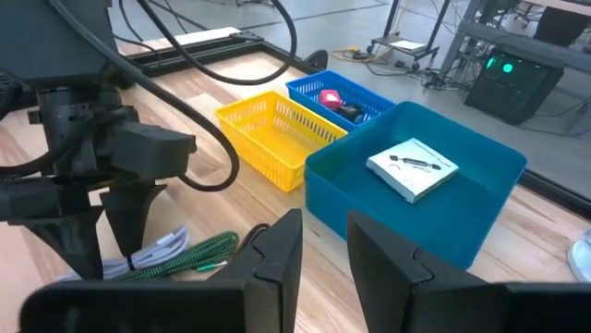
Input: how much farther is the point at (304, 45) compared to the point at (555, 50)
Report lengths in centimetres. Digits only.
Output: 92.8
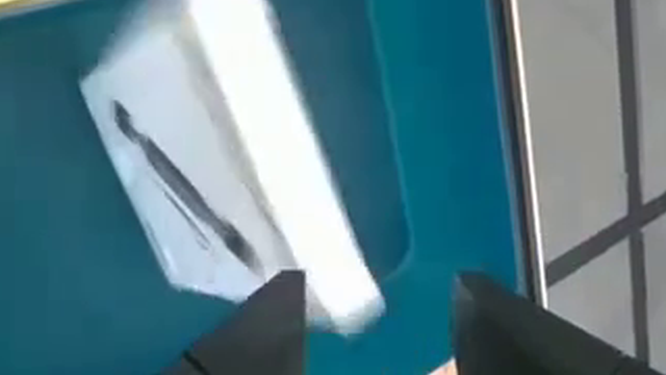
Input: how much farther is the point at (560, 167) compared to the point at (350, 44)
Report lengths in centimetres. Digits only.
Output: 146.3
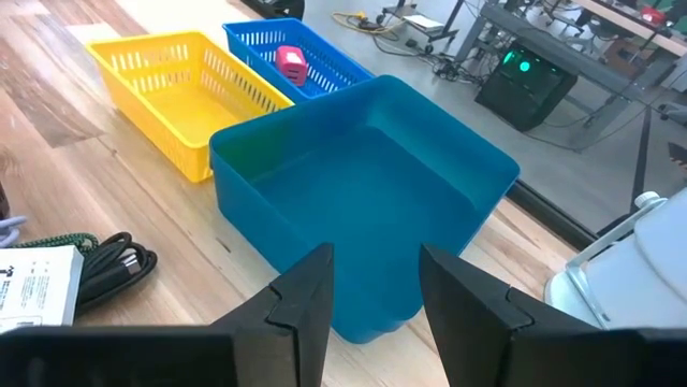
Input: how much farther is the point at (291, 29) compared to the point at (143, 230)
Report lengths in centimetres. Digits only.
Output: 19.2
